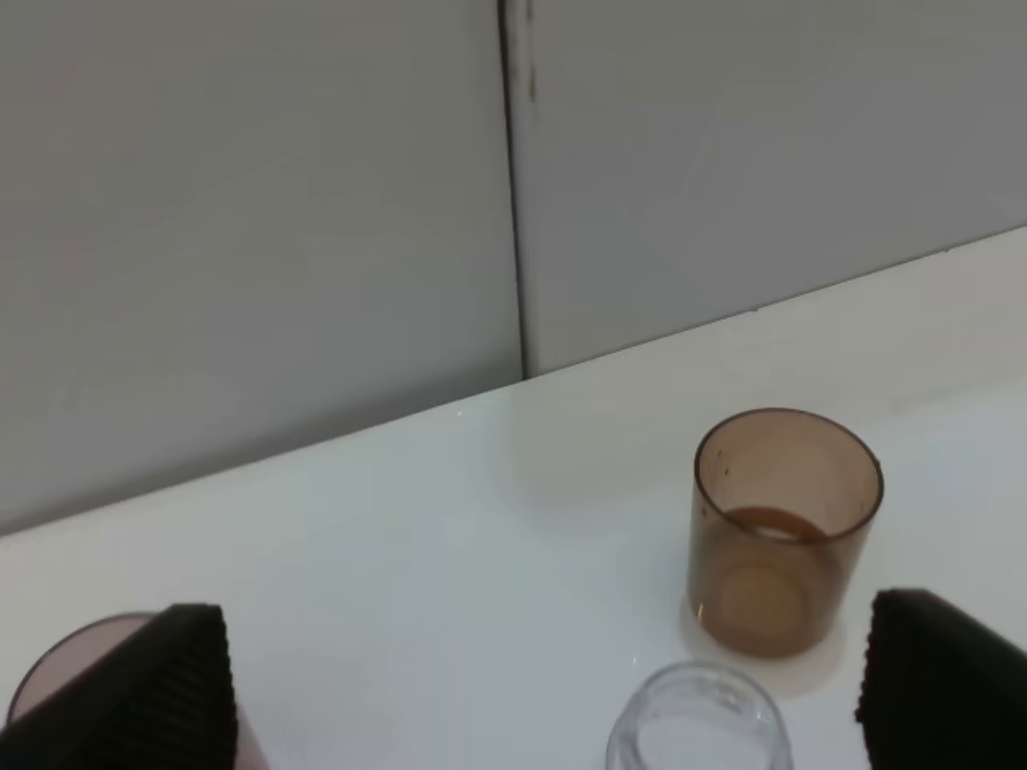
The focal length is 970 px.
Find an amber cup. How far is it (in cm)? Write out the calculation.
Position in the image: (790, 488)
Edges: (778, 656), (793, 409)
Span in pixels = sqrt((793 - 778)^2 + (656 - 409)^2) = 247 px
Real span ≈ 9.8 cm
Distance = focal length * real span / span in pixels = 970 * 9.8 / 247 = 38.5 cm
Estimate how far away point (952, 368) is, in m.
0.53
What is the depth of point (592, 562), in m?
0.44
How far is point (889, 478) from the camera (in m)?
0.46
